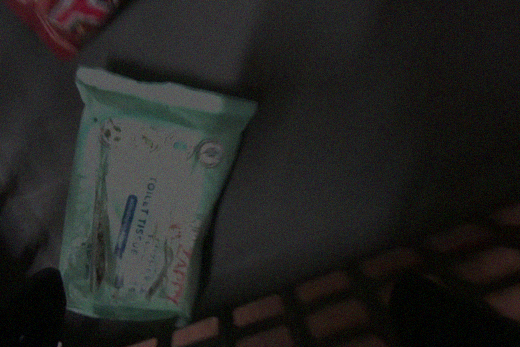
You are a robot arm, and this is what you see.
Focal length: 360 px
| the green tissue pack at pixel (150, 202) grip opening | 0.07 metres |
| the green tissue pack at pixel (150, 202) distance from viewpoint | 0.18 metres |
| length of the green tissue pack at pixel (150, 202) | 0.12 metres |
